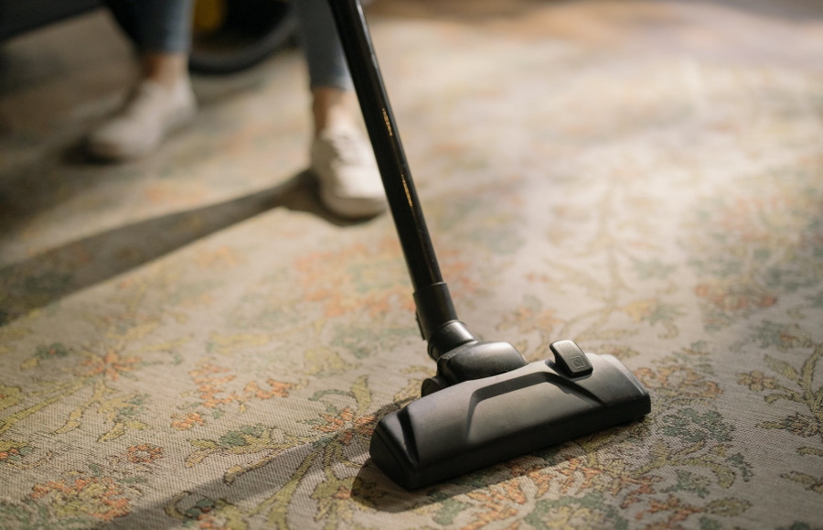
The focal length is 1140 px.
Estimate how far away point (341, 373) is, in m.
1.25
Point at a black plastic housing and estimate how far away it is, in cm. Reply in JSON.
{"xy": [504, 419], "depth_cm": 108.4}
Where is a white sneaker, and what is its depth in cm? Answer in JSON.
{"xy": [144, 121], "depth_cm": 179.0}
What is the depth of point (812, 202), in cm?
154.3
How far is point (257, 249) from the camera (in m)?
1.49
